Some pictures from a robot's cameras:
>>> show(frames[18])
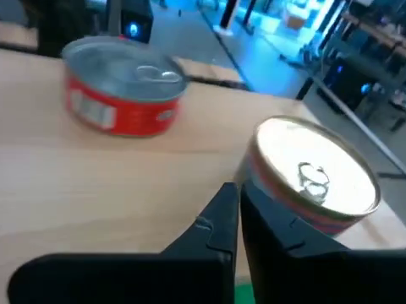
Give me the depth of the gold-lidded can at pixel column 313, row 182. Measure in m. 0.154
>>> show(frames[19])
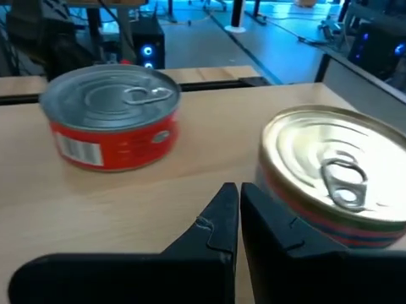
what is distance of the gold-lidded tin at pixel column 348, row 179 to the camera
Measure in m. 0.130
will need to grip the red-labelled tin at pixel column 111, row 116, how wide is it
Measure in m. 0.070
